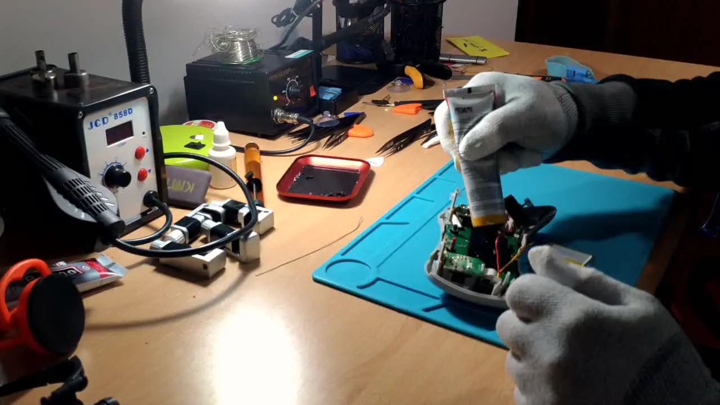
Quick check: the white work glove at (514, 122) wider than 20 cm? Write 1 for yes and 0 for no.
0

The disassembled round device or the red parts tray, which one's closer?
disassembled round device

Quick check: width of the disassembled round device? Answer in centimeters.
12.5

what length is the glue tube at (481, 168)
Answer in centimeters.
13.0

